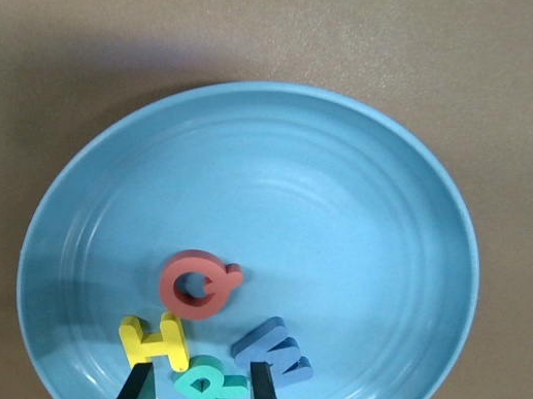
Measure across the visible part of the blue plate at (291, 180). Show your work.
Actual size ≈ 18.2 cm
Opposite edges: (24, 242), (478, 262)
Apparent size = √((478 − 24)² + (262 − 242)²) = 454 px
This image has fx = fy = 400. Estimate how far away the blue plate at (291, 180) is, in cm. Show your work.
Distance from the camera = focal length × actual size / apparent size = 400 × 18.2 / 454 = 16.0 cm
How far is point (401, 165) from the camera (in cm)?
15.9
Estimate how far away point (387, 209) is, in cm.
17.4
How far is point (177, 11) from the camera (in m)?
0.146
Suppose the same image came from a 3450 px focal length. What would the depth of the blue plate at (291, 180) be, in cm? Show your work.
Distance from the camera = focal length × actual size / apparent size = 3450 × 18.2 / 454 = 138.3 cm
